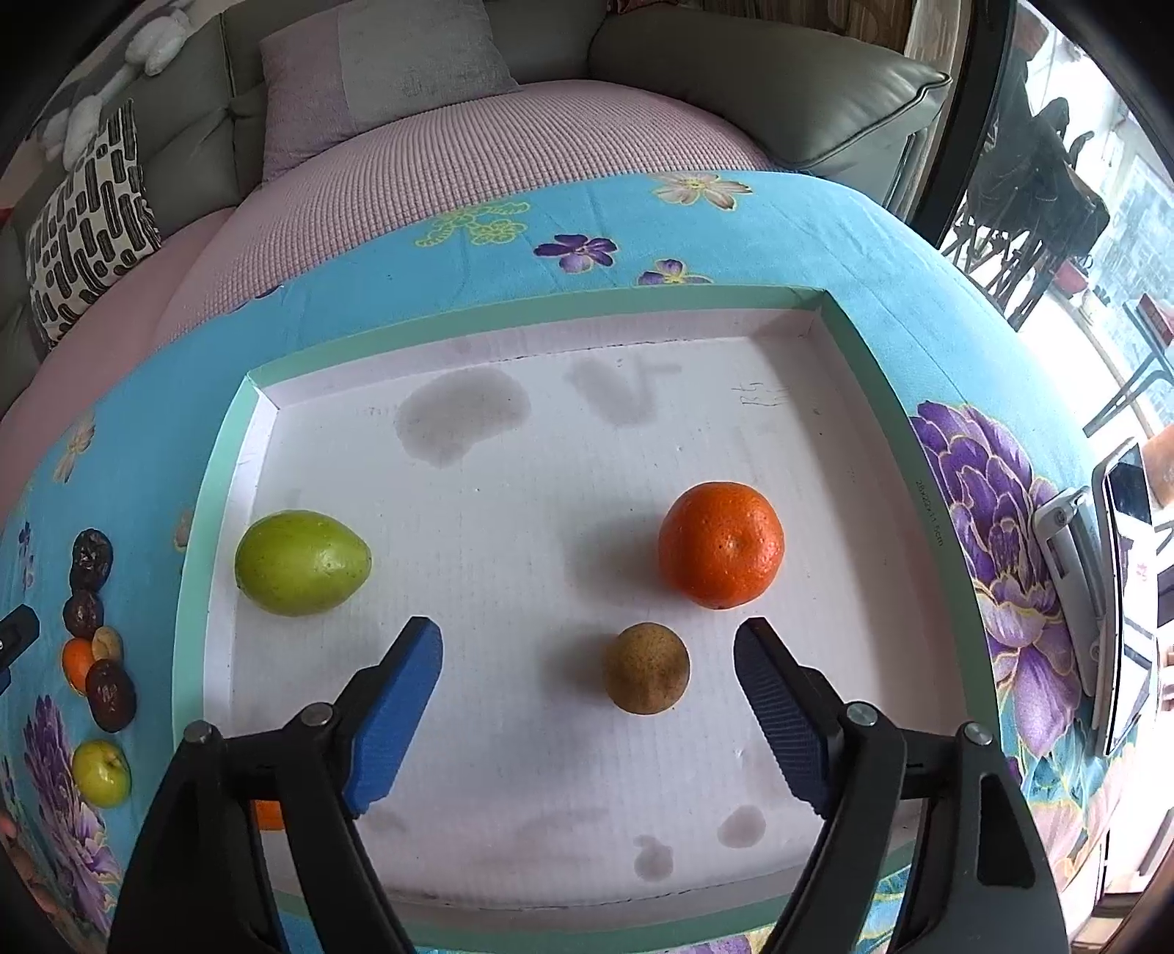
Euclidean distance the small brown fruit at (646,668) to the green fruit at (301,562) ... 4.5 inches
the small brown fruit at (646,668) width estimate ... 1.0 inches
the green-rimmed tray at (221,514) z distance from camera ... 6.1 inches
